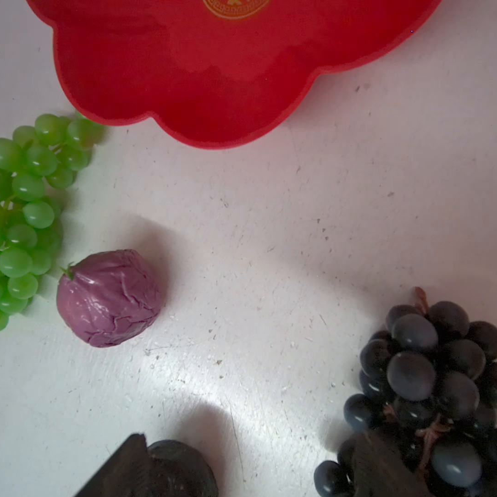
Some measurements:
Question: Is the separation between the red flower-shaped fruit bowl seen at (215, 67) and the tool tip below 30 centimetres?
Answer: yes

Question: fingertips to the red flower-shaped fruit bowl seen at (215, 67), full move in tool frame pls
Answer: left by 2.9 centimetres; up by 11.1 centimetres; forward by 18.1 centimetres

